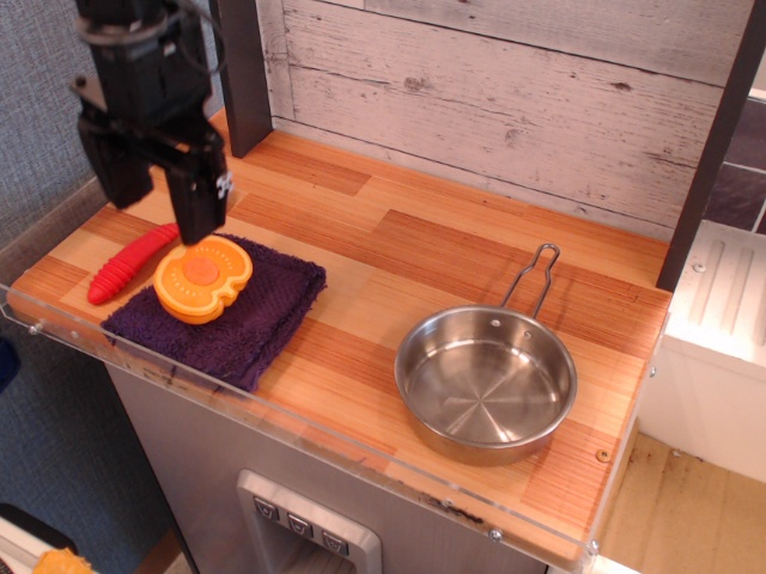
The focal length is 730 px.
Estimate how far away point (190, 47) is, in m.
0.35
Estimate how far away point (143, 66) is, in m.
0.33
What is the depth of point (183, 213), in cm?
36.6
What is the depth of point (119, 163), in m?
0.39
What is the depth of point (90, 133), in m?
0.37
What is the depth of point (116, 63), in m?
0.33
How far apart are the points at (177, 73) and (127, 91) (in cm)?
2.6
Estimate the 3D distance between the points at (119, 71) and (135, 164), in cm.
8.1
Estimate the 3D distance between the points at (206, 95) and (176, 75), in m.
0.02
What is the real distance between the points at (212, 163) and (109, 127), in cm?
7.3
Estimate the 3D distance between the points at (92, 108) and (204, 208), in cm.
7.8
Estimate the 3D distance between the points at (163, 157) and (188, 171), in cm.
2.5
